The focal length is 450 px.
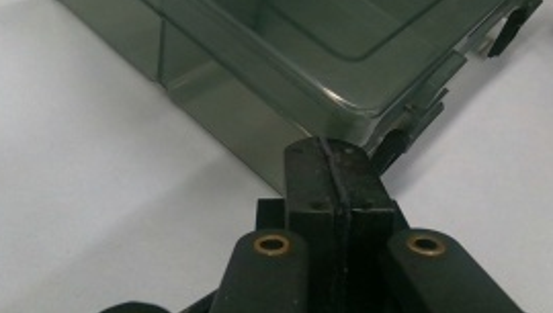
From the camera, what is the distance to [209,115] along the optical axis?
0.14 m

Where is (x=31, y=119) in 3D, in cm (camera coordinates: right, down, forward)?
(-7.2, -1.1, 13.0)

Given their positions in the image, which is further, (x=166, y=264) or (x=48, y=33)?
(x=48, y=33)

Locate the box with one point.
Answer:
(281, 17)

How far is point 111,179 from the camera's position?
0.12m

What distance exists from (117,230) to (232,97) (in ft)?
0.15

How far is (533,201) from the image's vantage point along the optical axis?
0.17 meters

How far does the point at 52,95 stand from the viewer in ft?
0.45

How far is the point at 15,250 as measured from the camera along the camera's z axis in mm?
107

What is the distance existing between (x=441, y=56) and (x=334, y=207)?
0.256ft

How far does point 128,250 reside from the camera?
11.4 cm

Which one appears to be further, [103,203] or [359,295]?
[103,203]

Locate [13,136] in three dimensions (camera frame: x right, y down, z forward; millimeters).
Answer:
(-75, -6, 125)

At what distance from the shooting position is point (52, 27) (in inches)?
6.10

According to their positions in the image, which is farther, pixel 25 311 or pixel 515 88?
pixel 515 88

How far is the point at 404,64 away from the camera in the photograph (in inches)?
4.85

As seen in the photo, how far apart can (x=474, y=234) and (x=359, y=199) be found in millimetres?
92

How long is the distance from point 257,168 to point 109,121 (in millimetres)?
48
